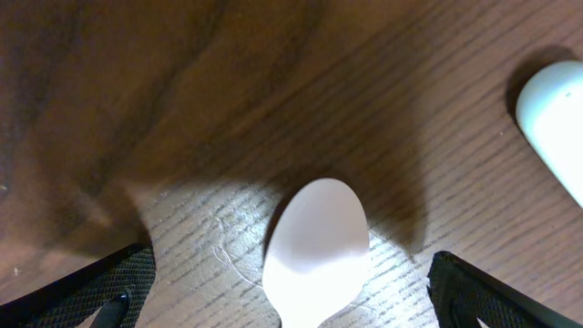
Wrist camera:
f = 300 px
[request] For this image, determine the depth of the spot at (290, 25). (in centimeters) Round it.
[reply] It's roughly 8 cm from the lens.
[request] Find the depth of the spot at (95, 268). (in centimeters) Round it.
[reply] Estimated at 8 cm.
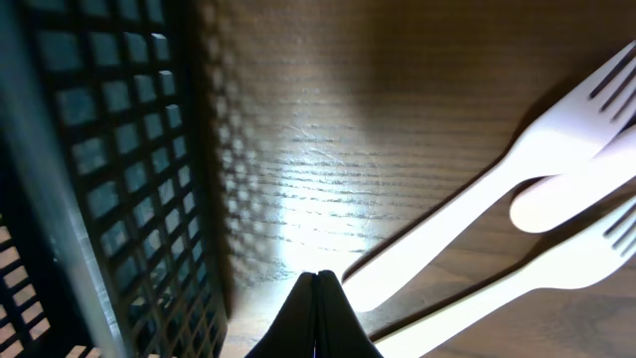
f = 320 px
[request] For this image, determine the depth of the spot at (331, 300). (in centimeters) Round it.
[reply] It's roughly 8 cm from the lens.
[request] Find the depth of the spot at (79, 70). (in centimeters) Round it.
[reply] Estimated at 9 cm.
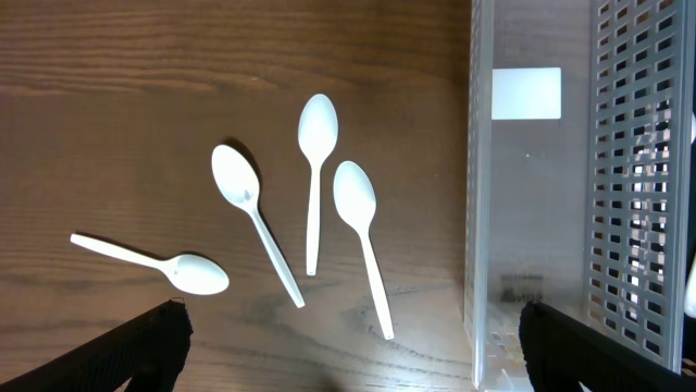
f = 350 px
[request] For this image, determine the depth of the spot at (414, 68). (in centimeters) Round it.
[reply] It's roughly 32 cm from the lens.
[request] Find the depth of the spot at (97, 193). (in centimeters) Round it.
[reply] Estimated at 35 cm.
